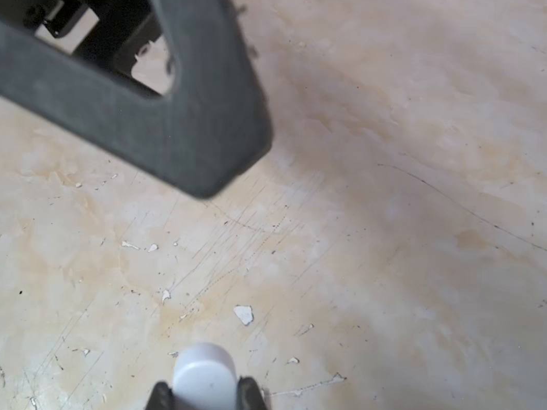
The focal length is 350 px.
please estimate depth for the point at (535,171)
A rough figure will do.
Around 31 cm
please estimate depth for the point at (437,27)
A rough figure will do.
Around 39 cm
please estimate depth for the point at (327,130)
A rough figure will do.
Around 32 cm
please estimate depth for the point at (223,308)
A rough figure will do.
Around 24 cm
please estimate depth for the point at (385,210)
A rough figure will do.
Around 28 cm
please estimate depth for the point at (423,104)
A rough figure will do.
Around 34 cm
